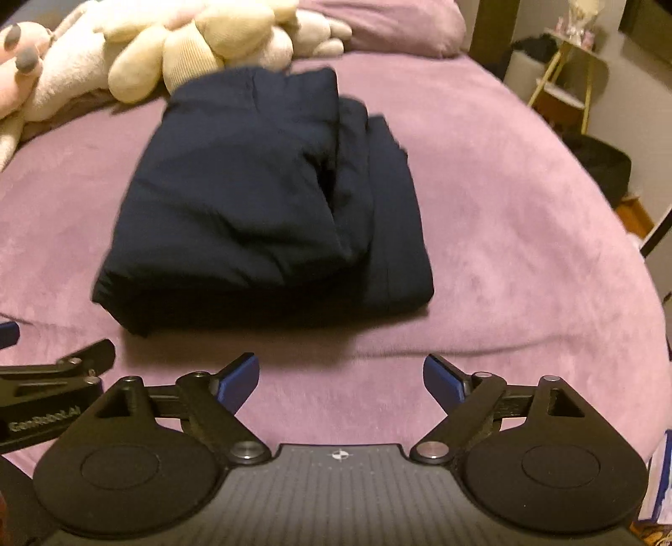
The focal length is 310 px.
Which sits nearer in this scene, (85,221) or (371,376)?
(371,376)

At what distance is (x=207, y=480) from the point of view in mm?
45

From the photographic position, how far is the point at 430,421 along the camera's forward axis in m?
0.20

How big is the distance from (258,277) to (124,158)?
45.7cm

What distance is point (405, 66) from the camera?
0.64 meters

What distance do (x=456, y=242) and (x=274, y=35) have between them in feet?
2.00

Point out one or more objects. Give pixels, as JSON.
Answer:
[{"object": "dark round basket", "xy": [605, 167]}, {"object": "small pale yellow side table", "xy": [588, 85]}]

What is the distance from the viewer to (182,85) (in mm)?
307

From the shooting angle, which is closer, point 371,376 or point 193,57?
point 371,376

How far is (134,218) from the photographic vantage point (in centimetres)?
19.9

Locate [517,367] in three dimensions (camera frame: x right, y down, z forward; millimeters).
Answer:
(147, 69, 225)

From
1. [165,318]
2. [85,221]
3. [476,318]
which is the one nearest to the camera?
[165,318]

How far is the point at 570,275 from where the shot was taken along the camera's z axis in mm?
279

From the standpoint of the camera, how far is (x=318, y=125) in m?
0.24

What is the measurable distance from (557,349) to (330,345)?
207mm

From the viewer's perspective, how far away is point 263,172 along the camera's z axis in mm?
206

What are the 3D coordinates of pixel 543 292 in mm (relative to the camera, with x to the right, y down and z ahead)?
(203, 8, 266)

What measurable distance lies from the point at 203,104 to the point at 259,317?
9.40 inches
